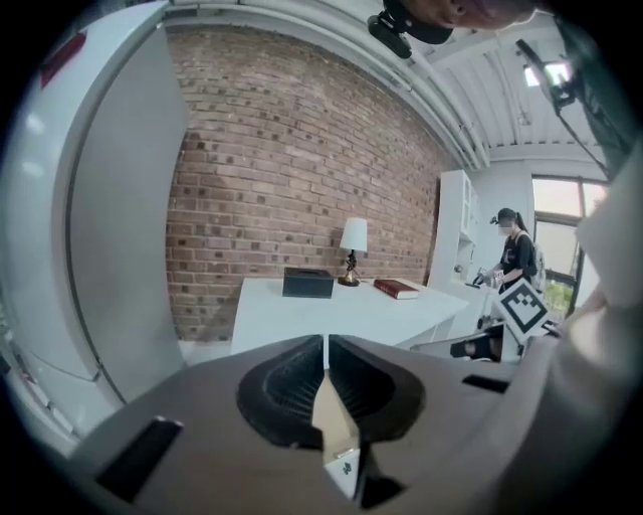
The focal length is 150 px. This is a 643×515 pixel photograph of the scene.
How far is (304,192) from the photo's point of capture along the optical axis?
79.4 cm

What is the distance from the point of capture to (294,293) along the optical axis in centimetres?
58.6

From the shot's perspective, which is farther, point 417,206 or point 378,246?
point 417,206

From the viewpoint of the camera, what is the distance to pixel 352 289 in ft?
2.642

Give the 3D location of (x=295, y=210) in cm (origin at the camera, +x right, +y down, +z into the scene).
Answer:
(-15.2, -25.9, 79.2)

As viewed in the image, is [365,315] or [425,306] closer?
[365,315]

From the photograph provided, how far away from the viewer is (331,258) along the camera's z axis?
0.942m

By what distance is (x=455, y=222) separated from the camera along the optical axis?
1226 mm

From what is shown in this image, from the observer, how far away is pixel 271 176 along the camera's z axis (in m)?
0.702

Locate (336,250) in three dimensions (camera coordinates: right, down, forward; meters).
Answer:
(0.076, -0.047, 0.947)

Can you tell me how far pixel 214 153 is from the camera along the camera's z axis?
0.552 m

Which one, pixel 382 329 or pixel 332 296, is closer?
pixel 382 329

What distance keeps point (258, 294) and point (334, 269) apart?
1.699 feet

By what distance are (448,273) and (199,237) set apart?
198.8 cm

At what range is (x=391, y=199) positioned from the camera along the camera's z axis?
1096mm

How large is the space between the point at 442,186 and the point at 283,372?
79.43 inches

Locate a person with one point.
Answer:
(517,255)

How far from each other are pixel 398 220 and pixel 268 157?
3.450 ft
